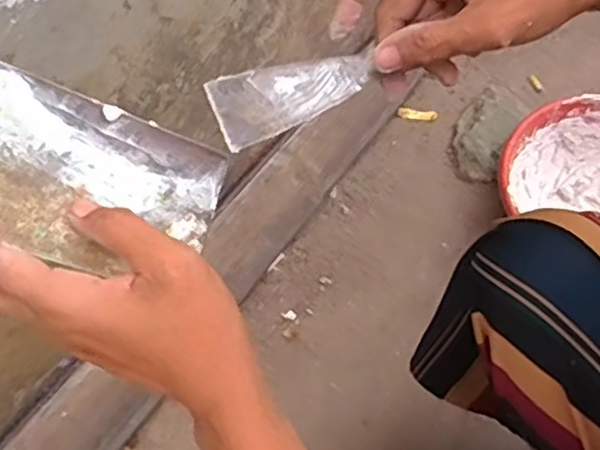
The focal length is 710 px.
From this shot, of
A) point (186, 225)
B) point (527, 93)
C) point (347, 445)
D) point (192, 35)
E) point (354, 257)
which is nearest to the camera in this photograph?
point (186, 225)

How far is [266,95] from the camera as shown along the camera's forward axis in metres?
0.348

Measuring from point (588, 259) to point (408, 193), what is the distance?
45.6 centimetres

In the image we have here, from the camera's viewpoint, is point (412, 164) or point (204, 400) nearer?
point (204, 400)

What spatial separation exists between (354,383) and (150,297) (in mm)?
508

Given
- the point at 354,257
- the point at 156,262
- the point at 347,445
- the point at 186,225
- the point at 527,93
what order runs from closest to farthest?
1. the point at 156,262
2. the point at 186,225
3. the point at 347,445
4. the point at 354,257
5. the point at 527,93

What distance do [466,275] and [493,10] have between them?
0.213m

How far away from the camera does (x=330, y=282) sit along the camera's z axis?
82.8cm

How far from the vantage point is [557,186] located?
2.923 feet

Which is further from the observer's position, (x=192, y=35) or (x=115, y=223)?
(x=192, y=35)

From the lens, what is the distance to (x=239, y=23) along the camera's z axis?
0.643 m

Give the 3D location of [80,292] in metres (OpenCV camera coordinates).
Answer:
(-0.090, 0.027, 0.301)

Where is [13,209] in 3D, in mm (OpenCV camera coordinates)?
(-126, -7, 322)

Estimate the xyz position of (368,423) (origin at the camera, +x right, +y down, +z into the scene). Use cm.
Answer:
(7.4, 20.9, 75.5)

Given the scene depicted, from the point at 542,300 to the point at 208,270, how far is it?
0.228 metres

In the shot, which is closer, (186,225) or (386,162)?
(186,225)

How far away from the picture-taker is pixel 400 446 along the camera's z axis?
0.744 metres

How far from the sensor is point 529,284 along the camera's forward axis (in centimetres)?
43.8

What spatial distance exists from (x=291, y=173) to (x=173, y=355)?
520 mm

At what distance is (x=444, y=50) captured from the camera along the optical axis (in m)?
0.331

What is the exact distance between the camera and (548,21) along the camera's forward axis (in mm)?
325

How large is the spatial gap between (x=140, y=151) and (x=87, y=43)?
184mm

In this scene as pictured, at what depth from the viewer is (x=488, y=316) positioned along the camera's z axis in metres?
0.470
